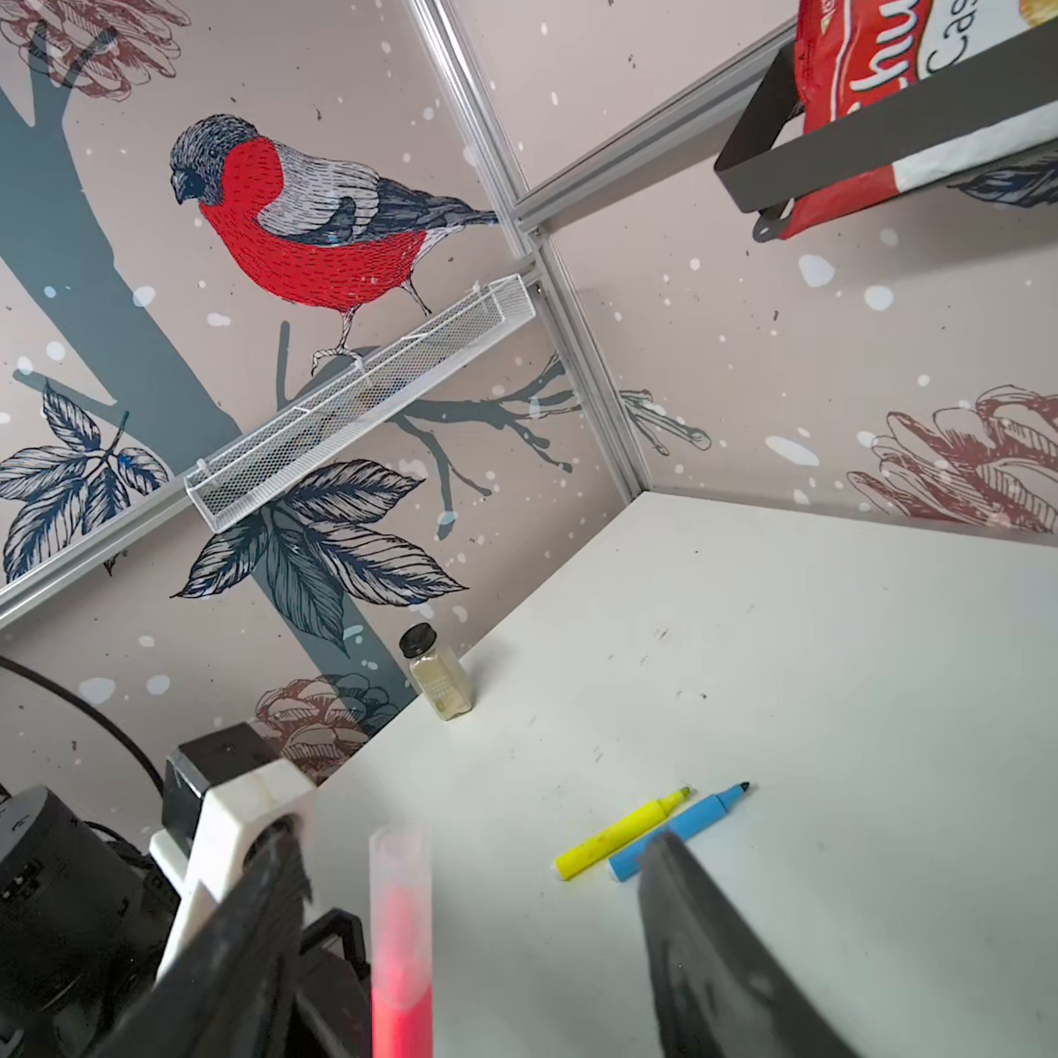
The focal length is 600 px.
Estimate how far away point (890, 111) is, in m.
0.318
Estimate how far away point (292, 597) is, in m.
0.754
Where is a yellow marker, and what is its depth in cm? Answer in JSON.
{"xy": [649, 813], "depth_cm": 46.3}
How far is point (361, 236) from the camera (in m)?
0.743
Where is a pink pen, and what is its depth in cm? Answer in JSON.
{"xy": [402, 945], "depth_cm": 14.5}
